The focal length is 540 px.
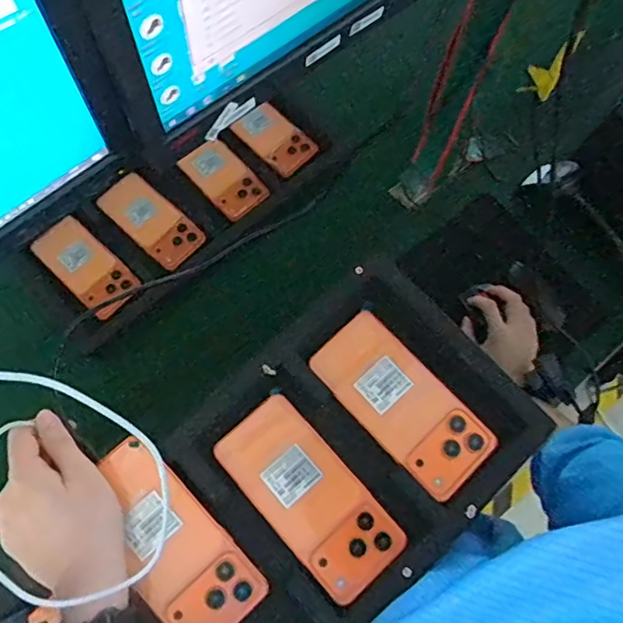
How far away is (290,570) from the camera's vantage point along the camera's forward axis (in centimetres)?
42.8

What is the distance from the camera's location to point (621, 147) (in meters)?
0.653

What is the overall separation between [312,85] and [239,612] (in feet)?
2.222

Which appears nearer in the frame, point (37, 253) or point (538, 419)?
point (538, 419)

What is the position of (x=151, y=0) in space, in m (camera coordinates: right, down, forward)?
(-0.072, -0.140, 0.245)

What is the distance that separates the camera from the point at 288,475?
44.7 centimetres

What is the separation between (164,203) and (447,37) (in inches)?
16.81

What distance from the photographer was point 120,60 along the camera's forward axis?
10.39 inches

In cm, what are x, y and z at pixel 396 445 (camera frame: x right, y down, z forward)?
(7.1, 11.2, 45.4)

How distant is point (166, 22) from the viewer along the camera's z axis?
26.2cm

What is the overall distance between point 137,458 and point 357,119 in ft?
1.906

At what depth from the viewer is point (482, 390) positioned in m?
0.465

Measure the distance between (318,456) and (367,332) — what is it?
0.374ft

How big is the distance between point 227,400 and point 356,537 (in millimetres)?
154

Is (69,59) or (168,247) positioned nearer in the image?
(69,59)

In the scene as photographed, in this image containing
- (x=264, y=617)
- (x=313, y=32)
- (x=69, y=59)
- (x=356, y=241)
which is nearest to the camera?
(x=69, y=59)

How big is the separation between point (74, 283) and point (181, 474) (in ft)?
1.377

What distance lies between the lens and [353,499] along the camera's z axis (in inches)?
17.40

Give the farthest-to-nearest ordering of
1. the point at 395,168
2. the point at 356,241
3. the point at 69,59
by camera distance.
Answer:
the point at 395,168
the point at 356,241
the point at 69,59

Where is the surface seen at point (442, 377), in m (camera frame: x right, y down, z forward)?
(0.115, 0.058, 0.477)

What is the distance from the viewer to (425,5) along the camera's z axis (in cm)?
60.7

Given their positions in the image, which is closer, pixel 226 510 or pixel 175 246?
pixel 226 510

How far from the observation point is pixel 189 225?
77.7 centimetres
